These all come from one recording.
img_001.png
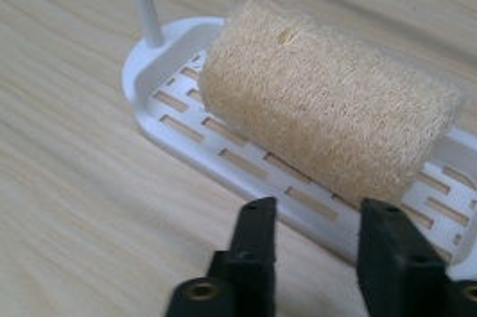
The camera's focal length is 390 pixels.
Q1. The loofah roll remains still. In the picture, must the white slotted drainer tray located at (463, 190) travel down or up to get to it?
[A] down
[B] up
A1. [B] up

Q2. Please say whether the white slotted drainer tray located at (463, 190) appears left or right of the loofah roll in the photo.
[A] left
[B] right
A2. [B] right

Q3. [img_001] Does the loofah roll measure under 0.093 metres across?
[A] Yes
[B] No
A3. [A] Yes

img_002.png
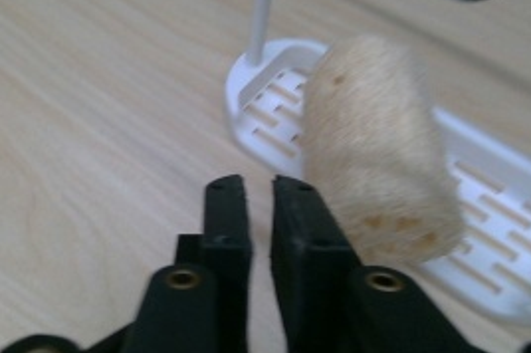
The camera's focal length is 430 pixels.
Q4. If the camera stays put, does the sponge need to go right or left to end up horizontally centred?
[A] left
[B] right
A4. [A] left

